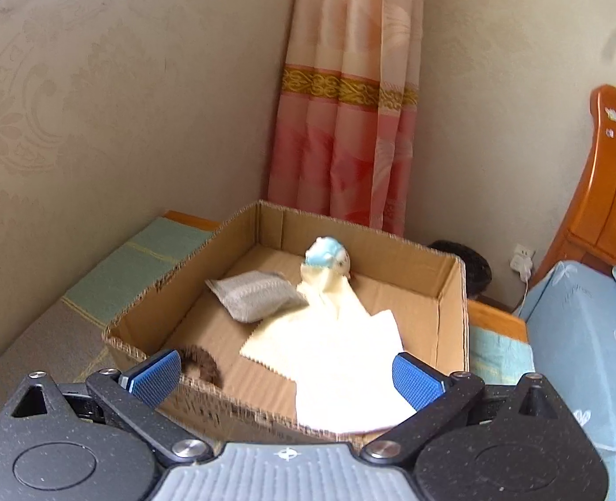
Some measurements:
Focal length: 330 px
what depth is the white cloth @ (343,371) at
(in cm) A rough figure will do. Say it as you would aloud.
twenty-five centimetres
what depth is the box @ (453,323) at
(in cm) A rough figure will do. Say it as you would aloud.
twenty-eight centimetres
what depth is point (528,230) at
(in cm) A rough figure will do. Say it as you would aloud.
one hundred centimetres
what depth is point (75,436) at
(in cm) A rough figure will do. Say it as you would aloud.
five centimetres
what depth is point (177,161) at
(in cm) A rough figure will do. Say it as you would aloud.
forty-eight centimetres
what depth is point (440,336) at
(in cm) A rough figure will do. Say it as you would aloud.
thirty-one centimetres
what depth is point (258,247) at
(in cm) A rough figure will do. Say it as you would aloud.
forty centimetres
